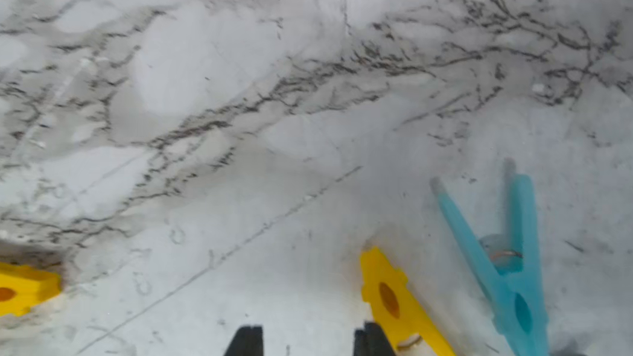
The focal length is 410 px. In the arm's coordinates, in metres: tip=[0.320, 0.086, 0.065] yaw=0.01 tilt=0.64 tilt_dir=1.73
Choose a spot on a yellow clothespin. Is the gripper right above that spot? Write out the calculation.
Yellow clothespin: pixel (408, 321)
Where the gripper would land: (325, 296)
Error right in the image ≈ 0.029 m
Error up in the image ≈ -0.004 m
Image right, in the arm's axes = (cos(yaw), sin(yaw)) = (cos(0.01), sin(0.01)) = (1.000, 0.010)
Image up, in the arm's axes = (-sin(yaw), cos(yaw)) = (-0.010, 1.000)
Move = error right * image right + error up * image up = 0.029 * (1.000, 0.010) + (-0.004) * (-0.010, 1.000) = (0.029, -0.004) m
New position = tip + move = (0.320, 0.086) + (0.029, -0.004) = (0.349, 0.082) m
Distance to move = sqrt(0.029^2 + (-0.004)^2) = 0.029 m
Lined up (within 0.02 m)? 0.029 >= 0.02, so no
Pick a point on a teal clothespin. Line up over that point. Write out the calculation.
Teal clothespin: pixel (510, 277)
Where the gripper would land: (325, 296)
Error right in the image ≈ 0.062 m
Error up in the image ≈ 0.010 m
Image right, in the arm's axes = (cos(yaw), sin(yaw)) = (cos(0.01), sin(0.01)) = (1.000, 0.010)
Image up, in the arm's axes = (-sin(yaw), cos(yaw)) = (-0.010, 1.000)
Move = error right * image right + error up * image up = 0.062 * (1.000, 0.010) + 0.010 * (-0.010, 1.000) = (0.062, 0.011) m
New position = tip + move = (0.320, 0.086) + (0.062, 0.011) = (0.382, 0.097) m
Distance to move = sqrt(0.062^2 + 0.011^2) = 0.063 m
Lined up to begin with (within 0.02 m)? 0.063 >= 0.02, so no
